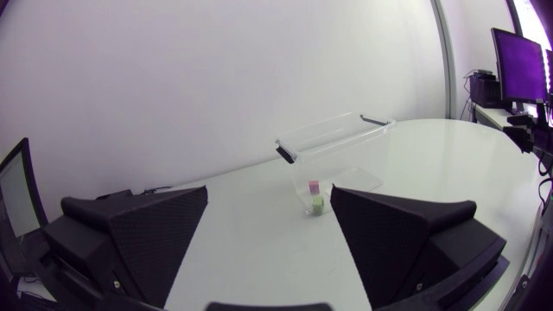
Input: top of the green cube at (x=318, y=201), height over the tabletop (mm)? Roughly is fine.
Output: 51mm.
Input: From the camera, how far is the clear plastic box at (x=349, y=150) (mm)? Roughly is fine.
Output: 385mm.
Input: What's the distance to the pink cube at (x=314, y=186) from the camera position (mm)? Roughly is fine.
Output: 400mm.
